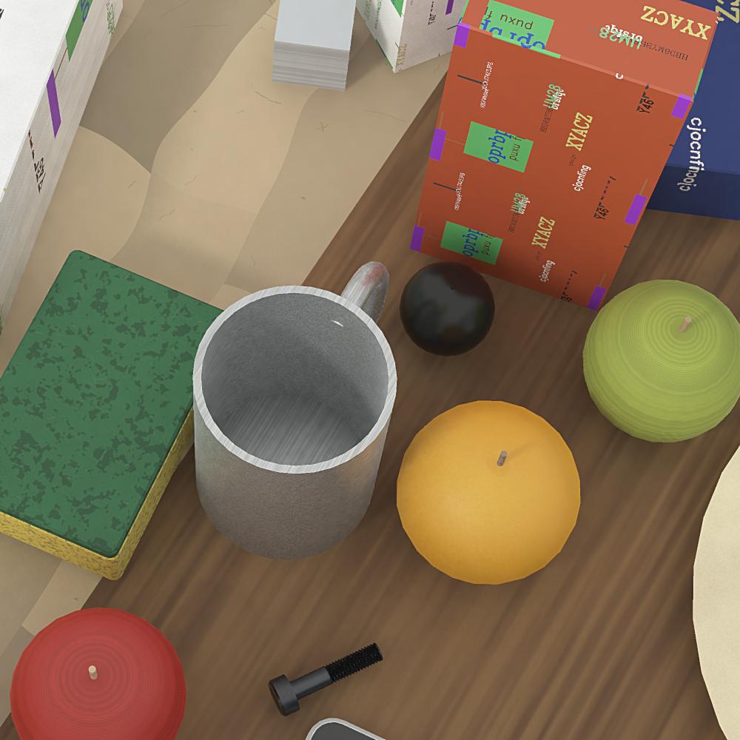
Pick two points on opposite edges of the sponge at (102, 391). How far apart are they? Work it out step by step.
Actual size: about 11.6 cm
Edges: (35, 546), (151, 280)
Size in the image = sqrt((151 - 35)^2 + (546 - 280)^2) = 290 px
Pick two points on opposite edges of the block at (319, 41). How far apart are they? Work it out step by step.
Actual size: about 3.3 cm
Edges: (275, 36), (350, 45)
Size in the image = sqrt((350 - 275)^2 + (45 - 36)^2) = 76 px
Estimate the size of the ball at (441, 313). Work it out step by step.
Actual size: about 3.9 cm
Edges: (413, 342), (480, 275)
Size in the image = sqrt((480 - 413)^2 + (342 - 275)^2) = 95 px
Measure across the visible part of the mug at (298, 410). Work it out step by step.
Actual size: about 7.1 cm
Edges: (194, 414), (392, 408)
Size in the image = sqrt((392 - 194)^2 + (414 - 408)^2) = 198 px
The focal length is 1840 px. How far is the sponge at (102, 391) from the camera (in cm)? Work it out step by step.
Distance = focal length * actual size / size in the image = 1840 * 11.6 / 290 = 73.6 cm
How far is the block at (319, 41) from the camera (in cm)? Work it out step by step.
Distance = focal length * actual size / size in the image = 1840 * 3.3 / 76 = 79.9 cm
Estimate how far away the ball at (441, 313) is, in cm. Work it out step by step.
Distance = focal length * actual size / size in the image = 1840 * 3.9 / 95 = 75.5 cm
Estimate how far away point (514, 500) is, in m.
0.69
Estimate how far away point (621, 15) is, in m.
0.65
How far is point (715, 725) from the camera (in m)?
0.73
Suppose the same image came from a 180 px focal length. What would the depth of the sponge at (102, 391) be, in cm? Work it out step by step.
Distance = focal length * actual size / size in the image = 180 * 11.6 / 290 = 7.2 cm
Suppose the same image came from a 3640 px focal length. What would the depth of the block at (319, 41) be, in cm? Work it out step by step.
Distance = focal length * actual size / size in the image = 3640 * 3.3 / 76 = 158.1 cm
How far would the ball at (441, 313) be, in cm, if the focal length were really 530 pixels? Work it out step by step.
Distance = focal length * actual size / size in the image = 530 * 3.9 / 95 = 21.8 cm
